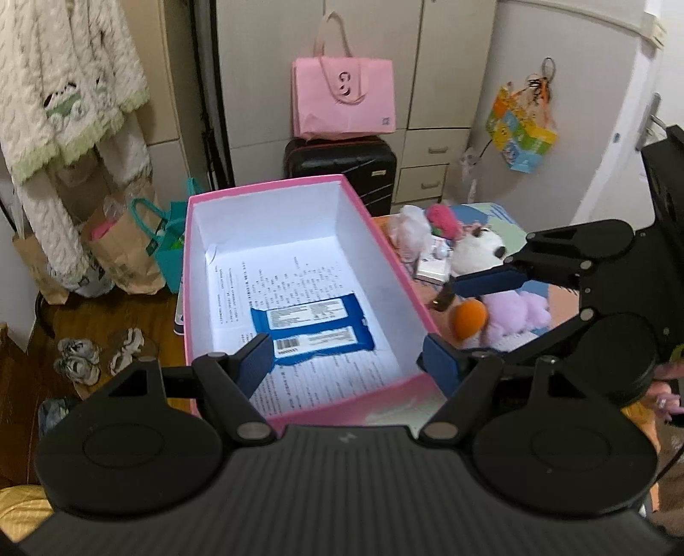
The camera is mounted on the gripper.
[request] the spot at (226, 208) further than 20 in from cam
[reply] No
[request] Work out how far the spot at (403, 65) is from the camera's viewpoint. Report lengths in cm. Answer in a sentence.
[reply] The spot at (403, 65) sits 95.6 cm from the camera.
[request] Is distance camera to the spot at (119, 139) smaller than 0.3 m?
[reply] No
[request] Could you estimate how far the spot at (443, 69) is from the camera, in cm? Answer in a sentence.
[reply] The spot at (443, 69) sits 100.5 cm from the camera.
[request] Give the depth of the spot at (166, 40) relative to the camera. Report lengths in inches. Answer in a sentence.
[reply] The depth of the spot at (166, 40) is 28.3 in.
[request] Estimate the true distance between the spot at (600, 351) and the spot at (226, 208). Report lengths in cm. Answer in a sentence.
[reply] The distance separating the spot at (600, 351) and the spot at (226, 208) is roughly 39.7 cm.
